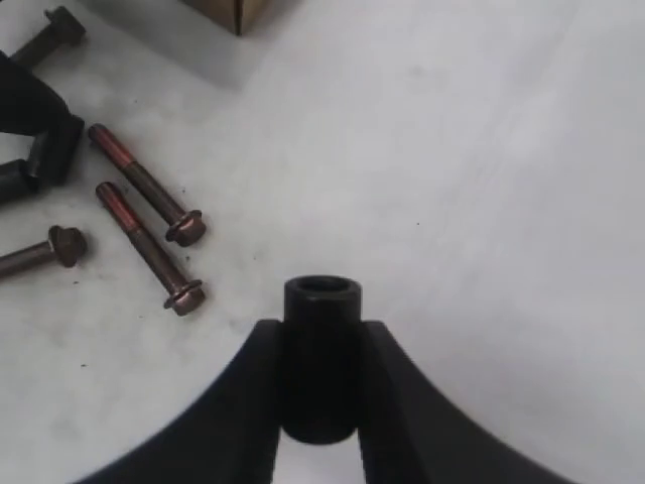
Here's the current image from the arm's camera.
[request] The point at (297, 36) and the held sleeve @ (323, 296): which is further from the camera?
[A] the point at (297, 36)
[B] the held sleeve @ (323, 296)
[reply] A
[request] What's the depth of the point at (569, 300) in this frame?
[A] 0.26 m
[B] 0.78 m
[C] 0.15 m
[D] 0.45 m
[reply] A
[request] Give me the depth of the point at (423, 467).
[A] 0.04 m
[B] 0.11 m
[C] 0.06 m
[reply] C
